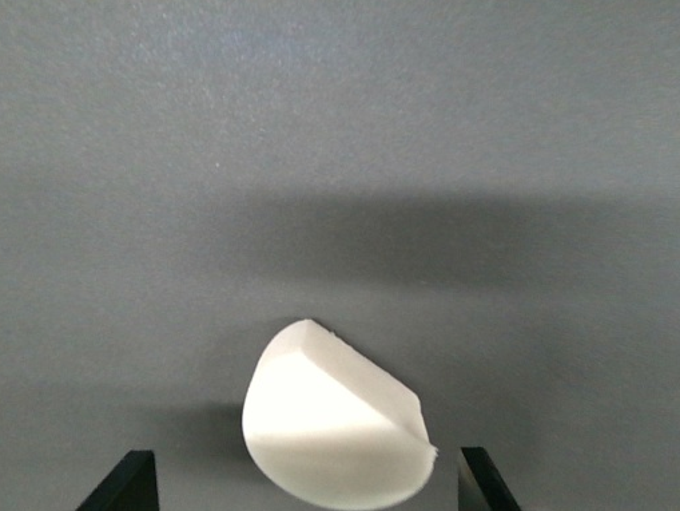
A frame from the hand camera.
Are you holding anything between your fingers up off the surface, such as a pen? No, no pen is visible.
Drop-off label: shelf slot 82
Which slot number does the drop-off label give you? The label gives shelf slot 82.
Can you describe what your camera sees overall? A smooth white object with a rounded side and flat faces sits on a plain grey surface, near the bottom of the view. The dark tips of my gripper show on either side of it, and soft shadows fall across the surface.
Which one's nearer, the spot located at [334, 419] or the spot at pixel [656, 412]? the spot located at [334, 419]
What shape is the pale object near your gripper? Rounded, with flat cut-looking faces
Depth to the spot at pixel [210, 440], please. about 19.0cm
